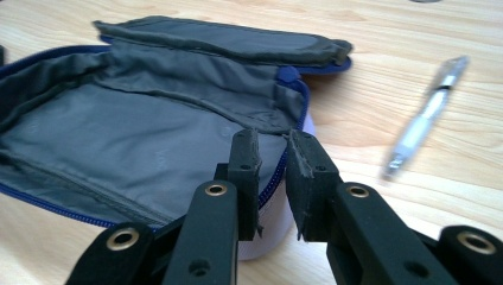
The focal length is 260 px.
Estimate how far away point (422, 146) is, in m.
0.169
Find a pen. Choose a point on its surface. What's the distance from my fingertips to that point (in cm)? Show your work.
Where the fingertips would meet: pixel (271, 157), depth ≈ 11.2 cm
Pen: pixel (424, 119), depth ≈ 18.1 cm
Ahead = object depth - fingertip depth = 18.1 - 11.2 = 6.9 cm
Right of the fingertips ≈ 11.3 cm
Down from the fingertips ≈ -2.3 cm
Distance = √(ahead² + right² + down²) = √(6.9² + 11.3² + (-2.3)²) = 13.4 cm
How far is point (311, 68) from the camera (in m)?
0.174
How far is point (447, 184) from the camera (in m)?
0.150
